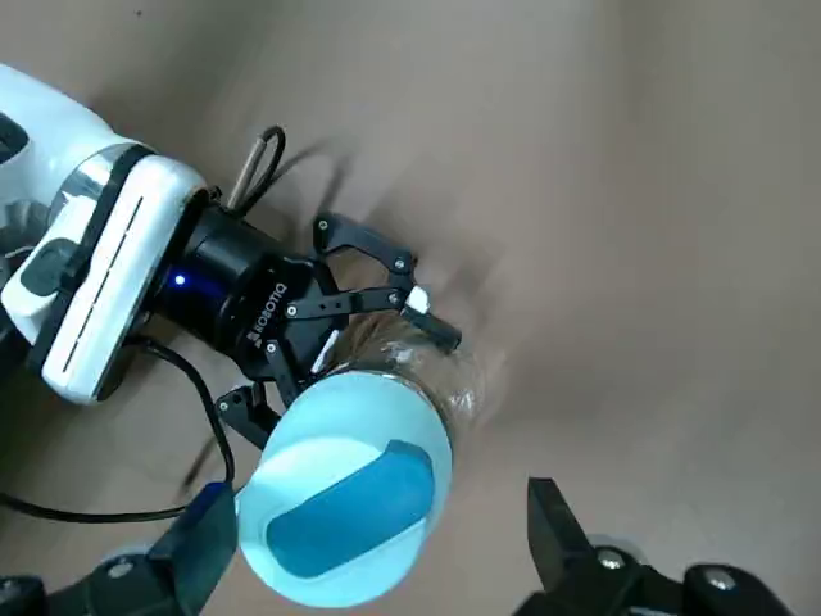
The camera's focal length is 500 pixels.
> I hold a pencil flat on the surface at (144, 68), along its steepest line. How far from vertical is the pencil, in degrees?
90 deg
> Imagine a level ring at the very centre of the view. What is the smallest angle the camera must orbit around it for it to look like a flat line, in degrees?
82 deg
